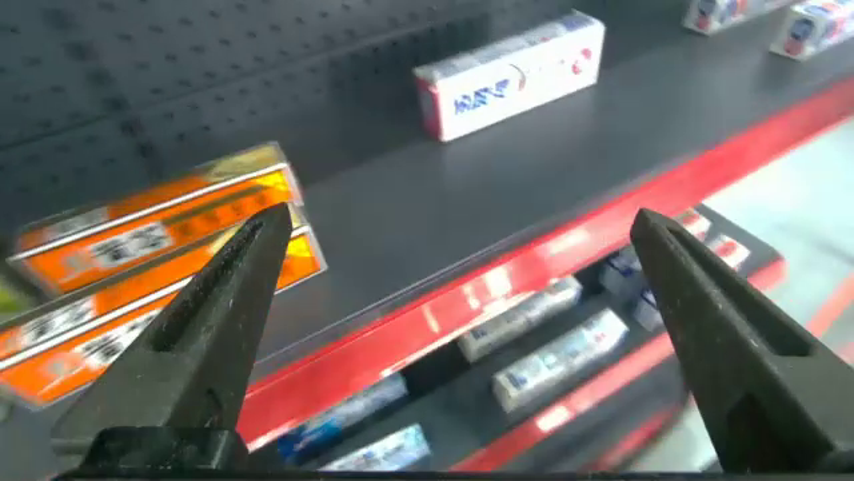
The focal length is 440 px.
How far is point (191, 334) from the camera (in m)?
0.082
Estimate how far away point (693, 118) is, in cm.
41.1
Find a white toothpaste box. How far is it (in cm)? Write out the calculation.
Location: (482, 86)
Endpoints: (502, 40), (526, 110)
Size in the image = √((526 − 502)² + (110 − 40)²) = 74 px
Real size ≈ 6.9 cm
Distance = focal length × real size ÷ size in the image = 440 × 6.9 ÷ 74 = 41.0 cm
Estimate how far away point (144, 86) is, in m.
0.391
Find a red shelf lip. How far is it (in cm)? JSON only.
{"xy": [334, 373], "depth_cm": 28.1}
